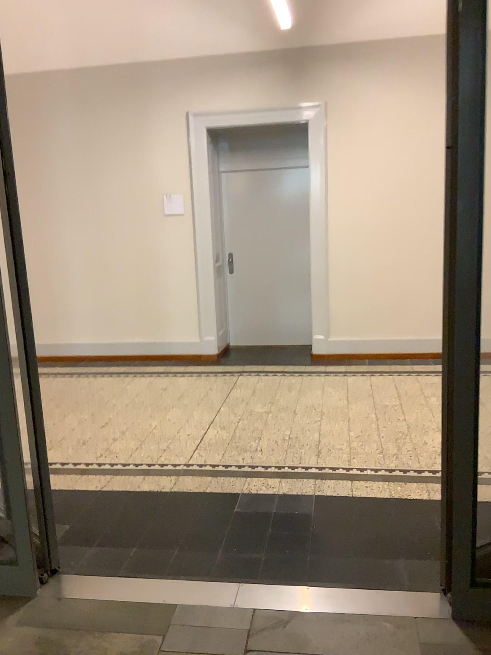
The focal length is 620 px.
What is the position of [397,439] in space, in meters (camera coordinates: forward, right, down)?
(4.01, 0.99, 0.72)

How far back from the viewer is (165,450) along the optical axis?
13.1ft

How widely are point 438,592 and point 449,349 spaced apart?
1.01 metres

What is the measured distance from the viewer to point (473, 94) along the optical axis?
6.56 ft

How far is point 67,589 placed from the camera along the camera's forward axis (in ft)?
8.26

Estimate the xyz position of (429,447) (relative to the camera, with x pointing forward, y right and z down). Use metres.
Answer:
(3.83, 1.14, 0.74)

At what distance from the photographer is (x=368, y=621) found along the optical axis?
226 cm

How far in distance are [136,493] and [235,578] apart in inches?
39.8

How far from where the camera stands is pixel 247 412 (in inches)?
182

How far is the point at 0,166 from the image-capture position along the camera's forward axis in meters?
2.26

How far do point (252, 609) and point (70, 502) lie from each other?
135 centimetres

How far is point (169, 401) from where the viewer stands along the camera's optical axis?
496 cm

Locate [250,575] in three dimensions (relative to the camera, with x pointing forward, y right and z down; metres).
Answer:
(2.57, 0.02, 1.03)

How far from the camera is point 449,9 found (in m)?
2.00

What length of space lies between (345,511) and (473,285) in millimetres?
1515

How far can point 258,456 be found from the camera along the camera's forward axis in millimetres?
3847

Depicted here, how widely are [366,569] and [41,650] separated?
129 centimetres

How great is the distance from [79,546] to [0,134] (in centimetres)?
181
